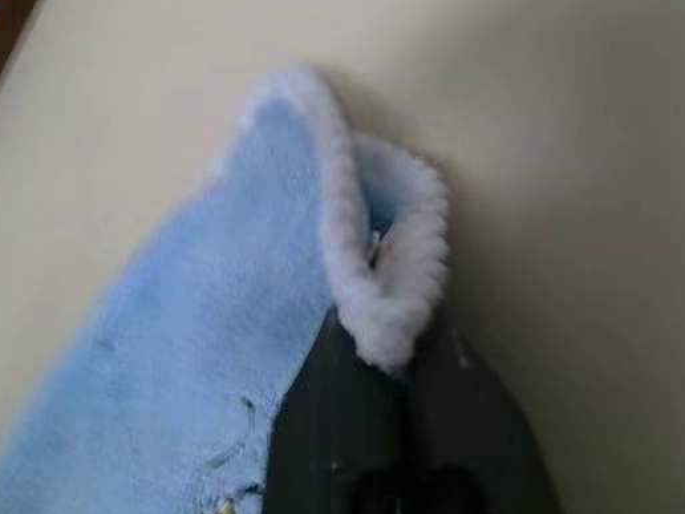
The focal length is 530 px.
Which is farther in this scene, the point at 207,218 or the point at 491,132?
the point at 207,218

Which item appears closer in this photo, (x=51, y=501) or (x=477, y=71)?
(x=477, y=71)

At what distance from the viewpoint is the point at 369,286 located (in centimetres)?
7.3

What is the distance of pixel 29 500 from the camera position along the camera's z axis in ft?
0.58

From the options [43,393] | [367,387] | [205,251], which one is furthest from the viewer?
[43,393]

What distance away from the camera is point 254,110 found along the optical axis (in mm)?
121

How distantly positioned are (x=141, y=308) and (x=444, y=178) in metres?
0.10

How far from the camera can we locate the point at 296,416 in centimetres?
6.2

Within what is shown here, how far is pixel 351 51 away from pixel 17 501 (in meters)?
0.19

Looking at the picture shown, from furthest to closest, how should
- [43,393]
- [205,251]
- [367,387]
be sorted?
[43,393], [205,251], [367,387]

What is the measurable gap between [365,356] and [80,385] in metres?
0.14

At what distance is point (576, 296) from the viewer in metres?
0.08

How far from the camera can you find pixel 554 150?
3.35 inches

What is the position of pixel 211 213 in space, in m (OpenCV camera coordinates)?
(-0.032, -0.011, 0.127)

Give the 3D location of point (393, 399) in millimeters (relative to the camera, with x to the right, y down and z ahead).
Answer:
(6, 17, 64)

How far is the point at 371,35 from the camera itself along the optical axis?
0.375 ft

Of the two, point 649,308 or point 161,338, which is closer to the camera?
point 649,308

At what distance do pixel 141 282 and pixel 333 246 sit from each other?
9.3cm

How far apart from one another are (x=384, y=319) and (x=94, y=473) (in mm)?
131

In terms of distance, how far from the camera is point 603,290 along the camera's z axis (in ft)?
0.26

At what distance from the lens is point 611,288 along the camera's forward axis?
78mm

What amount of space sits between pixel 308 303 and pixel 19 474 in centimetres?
15.3

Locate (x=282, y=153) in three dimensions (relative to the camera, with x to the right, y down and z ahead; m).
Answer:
(-0.013, -0.022, 0.111)
